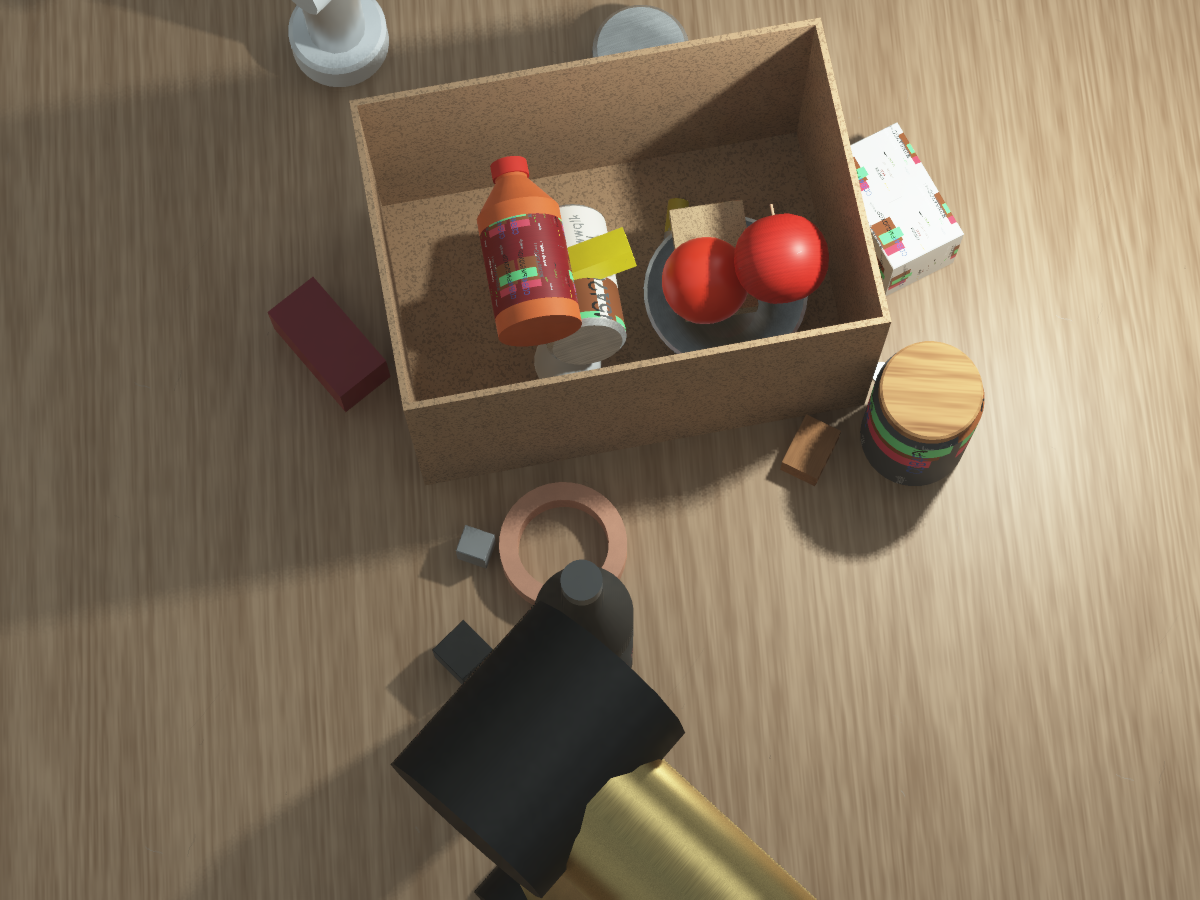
Question: Give me the depth of the spot at column 103, row 751. I need it in meters.
Answer: 2.05

Question: Give me the depth of the jar @ column 922, row 413. I need it in meters.
Answer: 1.98

Question: Give me the depth of the block @ column 329, row 344. I need it in meters.
Answer: 2.10

Question: Give me the depth of the spot at column 656, row 146. I need it in meters.
Answer: 2.16

Question: Give me the depth of the spot at column 750, row 895. I need it in meters.
Answer: 1.31

Question: Give me the depth of the spot at column 618, row 180. I need it in meters.
Answer: 2.18

Question: At what distance from the camera does the spot at column 606, row 58 appear, in meters?
Answer: 1.98

Question: please estimate depth for the spot at column 714, row 456
I need it in meters.
Answer: 2.11

